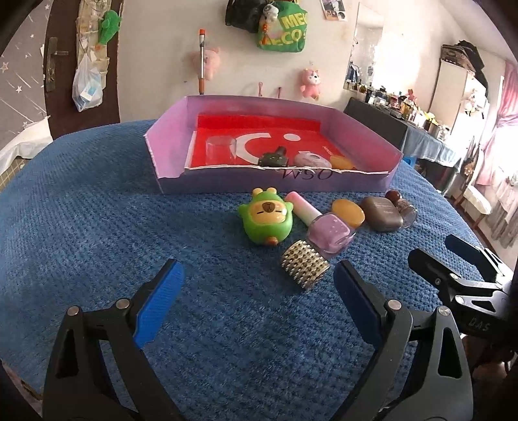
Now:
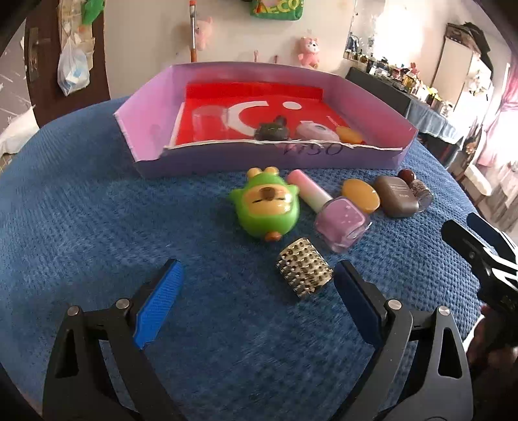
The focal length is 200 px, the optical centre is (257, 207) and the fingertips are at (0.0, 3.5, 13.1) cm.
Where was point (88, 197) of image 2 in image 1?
[111, 205]
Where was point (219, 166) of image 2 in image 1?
[229, 186]
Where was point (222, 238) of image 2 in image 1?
[231, 243]
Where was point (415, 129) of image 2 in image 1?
[400, 154]
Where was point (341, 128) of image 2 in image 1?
[335, 157]
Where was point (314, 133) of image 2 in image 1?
[309, 161]
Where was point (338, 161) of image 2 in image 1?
[329, 184]
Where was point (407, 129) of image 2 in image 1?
[393, 155]
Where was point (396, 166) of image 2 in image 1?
[384, 188]
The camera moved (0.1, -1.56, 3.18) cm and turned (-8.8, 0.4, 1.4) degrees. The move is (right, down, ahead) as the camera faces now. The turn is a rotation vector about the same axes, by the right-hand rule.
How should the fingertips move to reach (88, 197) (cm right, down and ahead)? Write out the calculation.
In image 1: (111, 205)
Lens distortion: too large to triangulate
Estimated depth ≈ 13.9 cm
Right of the camera ≈ -15.9 cm
Down from the camera ≈ -0.9 cm
Offset = (right, down, depth) - fingertips = (-15.9, -0.9, 13.9) - (0.0, 3.5, 13.1) = (-15.9, -4.4, 0.8) cm
Between the fingers? no
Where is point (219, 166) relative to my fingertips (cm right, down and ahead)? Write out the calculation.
In image 1: (229, 186)
Lens distortion: too large to triangulate
Estimated depth ≈ 16.6 cm
Right of the camera = (x - centre x) · depth / focal length = (219 - 257) · 16.6 / 200 = -3.2 cm
Down from the camera = (y - centre y) · depth / focal length = (166 - 207) · 16.6 / 200 = -3.4 cm
Offset = (right, down, depth) - fingertips = (-3.2, -3.4, 16.6) - (0.0, 3.5, 13.1) = (-3.2, -6.9, 3.5) cm
Between the fingers? no
